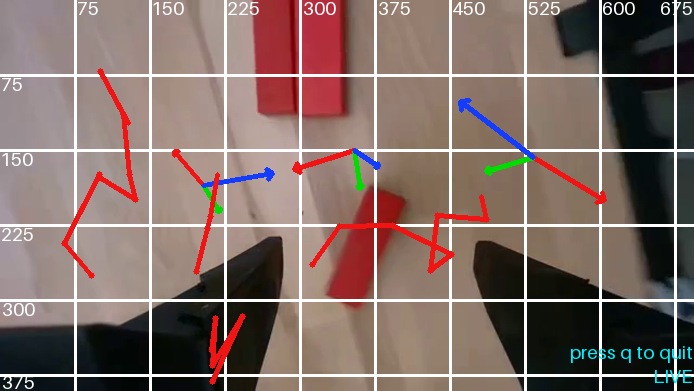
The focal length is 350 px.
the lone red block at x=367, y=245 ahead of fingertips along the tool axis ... 4.1 inches
